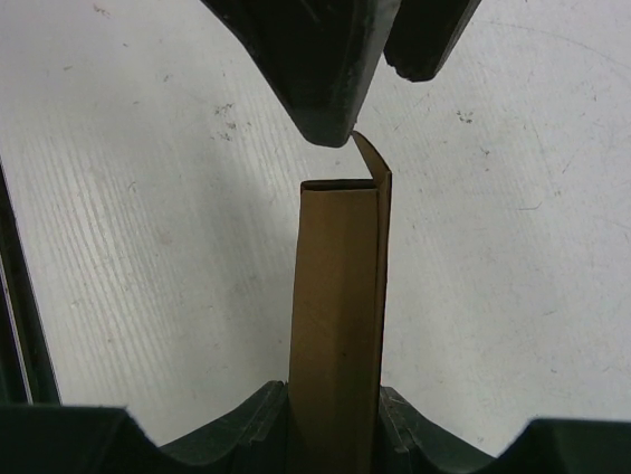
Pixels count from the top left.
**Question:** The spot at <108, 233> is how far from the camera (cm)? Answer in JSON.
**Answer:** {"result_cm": 22.7}

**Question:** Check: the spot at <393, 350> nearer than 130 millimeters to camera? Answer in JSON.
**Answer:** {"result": false}

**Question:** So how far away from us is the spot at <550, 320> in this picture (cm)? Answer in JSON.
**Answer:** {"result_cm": 26.9}

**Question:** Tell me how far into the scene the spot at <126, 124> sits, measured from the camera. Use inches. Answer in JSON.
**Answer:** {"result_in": 9.3}

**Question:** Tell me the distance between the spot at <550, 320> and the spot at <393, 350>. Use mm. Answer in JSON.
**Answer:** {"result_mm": 106}

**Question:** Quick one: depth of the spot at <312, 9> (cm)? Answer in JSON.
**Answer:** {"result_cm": 7.9}

